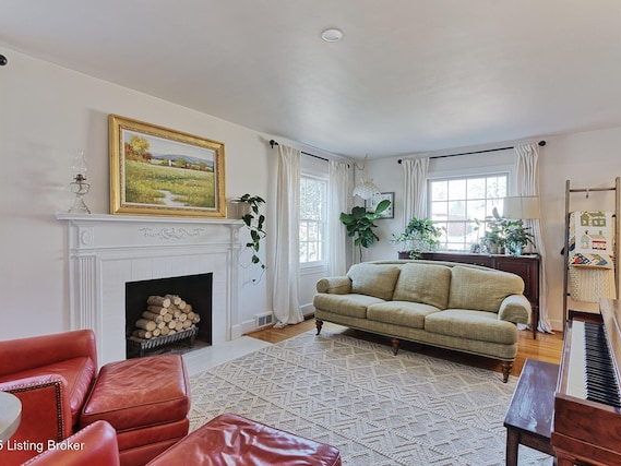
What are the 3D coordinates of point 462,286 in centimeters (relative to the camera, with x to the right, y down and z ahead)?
(166, 59, 364)

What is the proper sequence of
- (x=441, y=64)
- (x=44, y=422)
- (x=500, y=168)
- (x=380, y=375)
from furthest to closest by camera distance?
1. (x=500, y=168)
2. (x=380, y=375)
3. (x=441, y=64)
4. (x=44, y=422)

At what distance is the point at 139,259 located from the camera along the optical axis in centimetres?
305

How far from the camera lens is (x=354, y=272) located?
4.40 m

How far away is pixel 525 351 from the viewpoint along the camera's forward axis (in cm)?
347

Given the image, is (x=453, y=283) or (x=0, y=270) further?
(x=453, y=283)

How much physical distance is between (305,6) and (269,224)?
9.39 ft

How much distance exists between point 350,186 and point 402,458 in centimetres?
460

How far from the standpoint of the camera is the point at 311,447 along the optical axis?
4.15 feet

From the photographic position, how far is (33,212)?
2457 mm

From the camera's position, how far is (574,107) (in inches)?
128

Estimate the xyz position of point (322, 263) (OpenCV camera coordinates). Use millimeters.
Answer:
(195, 494, 5382)

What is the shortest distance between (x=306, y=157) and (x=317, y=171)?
332mm

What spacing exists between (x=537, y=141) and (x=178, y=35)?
440 cm

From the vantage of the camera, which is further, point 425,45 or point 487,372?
point 487,372

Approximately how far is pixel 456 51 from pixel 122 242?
3023 mm

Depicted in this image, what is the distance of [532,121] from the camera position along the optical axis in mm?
3691

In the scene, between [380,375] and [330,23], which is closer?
[330,23]

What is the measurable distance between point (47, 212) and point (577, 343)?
3.48m

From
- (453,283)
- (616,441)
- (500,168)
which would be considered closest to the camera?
(616,441)

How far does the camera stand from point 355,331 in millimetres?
4169

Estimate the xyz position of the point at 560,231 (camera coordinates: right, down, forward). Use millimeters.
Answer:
(3203, -15, 4242)

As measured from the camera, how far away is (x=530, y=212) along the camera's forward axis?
3969 millimetres
